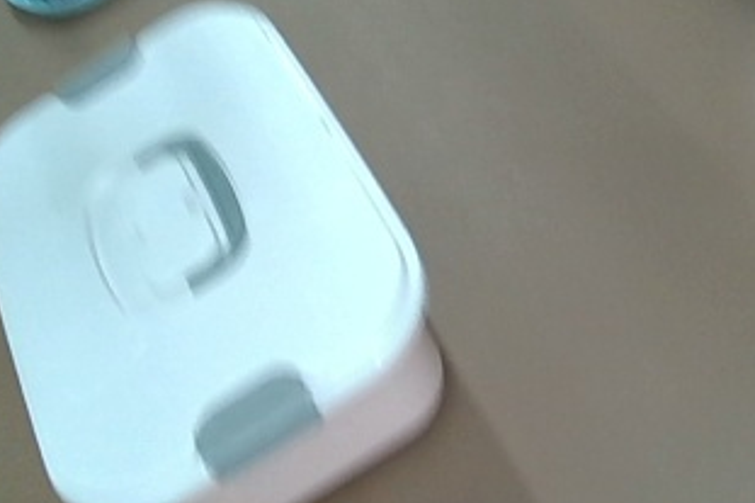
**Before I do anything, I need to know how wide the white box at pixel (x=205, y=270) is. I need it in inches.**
9.2 inches

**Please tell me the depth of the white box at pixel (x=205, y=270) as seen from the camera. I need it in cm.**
54.1 centimeters

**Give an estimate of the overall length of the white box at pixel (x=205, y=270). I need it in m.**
0.332 meters

